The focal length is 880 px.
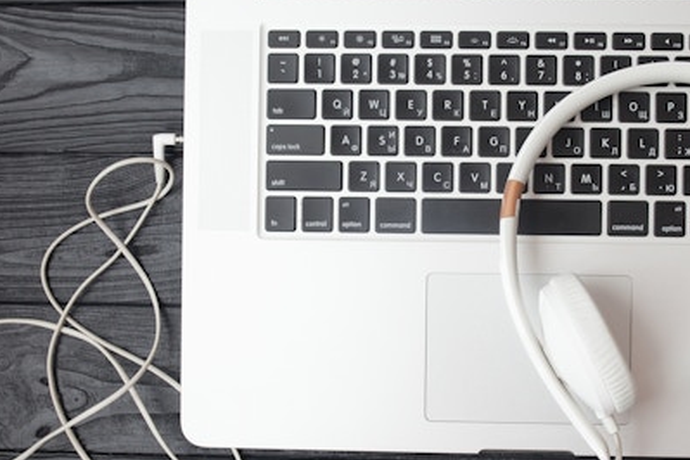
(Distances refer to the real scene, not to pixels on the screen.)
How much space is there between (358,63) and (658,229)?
0.22m

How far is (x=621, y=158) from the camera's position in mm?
543

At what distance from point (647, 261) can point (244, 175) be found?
10.2 inches

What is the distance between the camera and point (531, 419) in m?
0.55

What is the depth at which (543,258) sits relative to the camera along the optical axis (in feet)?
1.78

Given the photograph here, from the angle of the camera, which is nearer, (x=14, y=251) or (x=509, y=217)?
(x=509, y=217)

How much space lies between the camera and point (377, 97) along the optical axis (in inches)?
22.1

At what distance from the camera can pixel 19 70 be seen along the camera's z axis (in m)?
0.66

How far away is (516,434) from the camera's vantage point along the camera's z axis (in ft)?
1.81

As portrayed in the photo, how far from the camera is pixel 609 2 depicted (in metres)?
0.55

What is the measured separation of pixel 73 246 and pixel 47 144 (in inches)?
3.0

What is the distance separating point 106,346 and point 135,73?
0.19 meters

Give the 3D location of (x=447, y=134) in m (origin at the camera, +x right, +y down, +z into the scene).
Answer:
(0.06, -0.06, 0.56)

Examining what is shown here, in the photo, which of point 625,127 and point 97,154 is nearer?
point 625,127

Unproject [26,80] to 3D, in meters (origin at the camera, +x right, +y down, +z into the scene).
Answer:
(-0.23, -0.11, 0.66)

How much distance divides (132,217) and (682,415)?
397 mm

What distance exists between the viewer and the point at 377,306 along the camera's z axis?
56 cm

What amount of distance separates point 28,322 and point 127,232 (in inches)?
3.7

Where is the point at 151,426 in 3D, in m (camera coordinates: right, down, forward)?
(-0.13, 0.14, 0.63)

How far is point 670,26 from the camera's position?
0.54m
